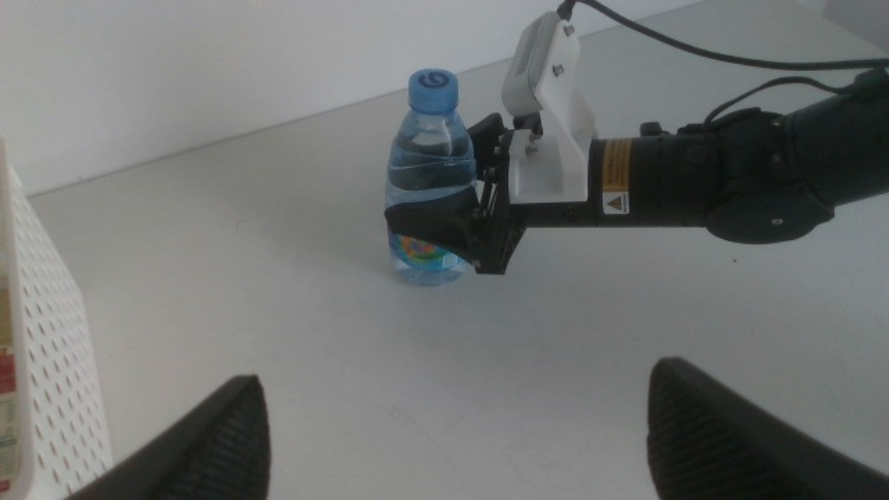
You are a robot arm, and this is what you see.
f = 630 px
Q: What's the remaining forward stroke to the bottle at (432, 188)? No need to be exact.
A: 0.29 metres.
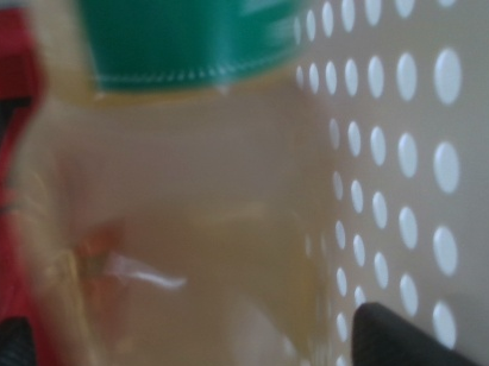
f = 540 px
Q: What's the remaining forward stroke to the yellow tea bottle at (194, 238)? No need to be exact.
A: 0.09 metres.
